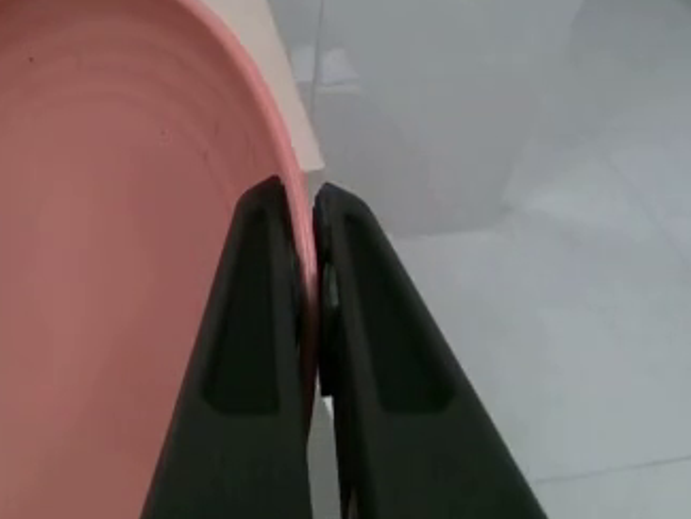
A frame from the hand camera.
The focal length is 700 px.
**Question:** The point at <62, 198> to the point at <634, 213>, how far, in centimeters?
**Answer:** 139.8 centimeters.

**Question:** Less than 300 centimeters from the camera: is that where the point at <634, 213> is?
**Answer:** Yes.

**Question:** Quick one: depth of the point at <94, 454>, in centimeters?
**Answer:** 14.8 centimeters.

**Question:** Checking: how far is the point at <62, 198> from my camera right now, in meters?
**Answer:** 0.160 meters.

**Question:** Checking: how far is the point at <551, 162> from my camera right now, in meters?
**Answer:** 1.465 meters.

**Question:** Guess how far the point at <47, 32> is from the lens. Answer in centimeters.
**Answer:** 15.7 centimeters.

